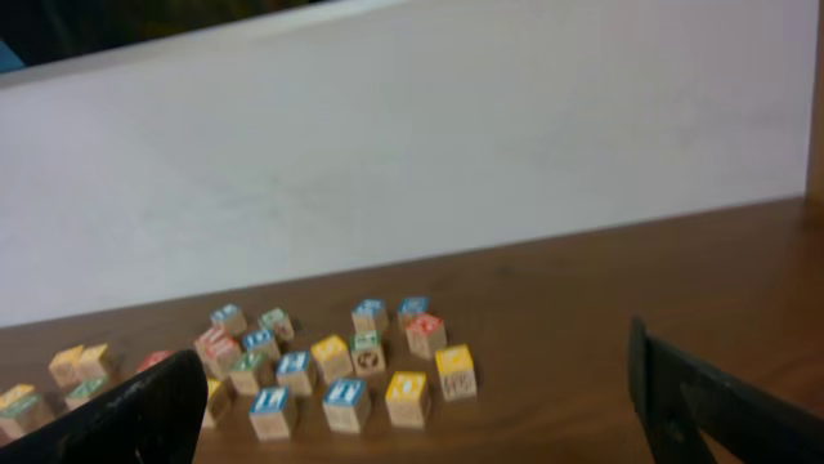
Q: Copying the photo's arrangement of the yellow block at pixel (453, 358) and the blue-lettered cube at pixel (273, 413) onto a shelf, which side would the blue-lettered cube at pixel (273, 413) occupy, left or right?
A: left
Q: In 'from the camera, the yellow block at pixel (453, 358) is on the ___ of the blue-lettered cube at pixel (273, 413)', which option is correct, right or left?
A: right
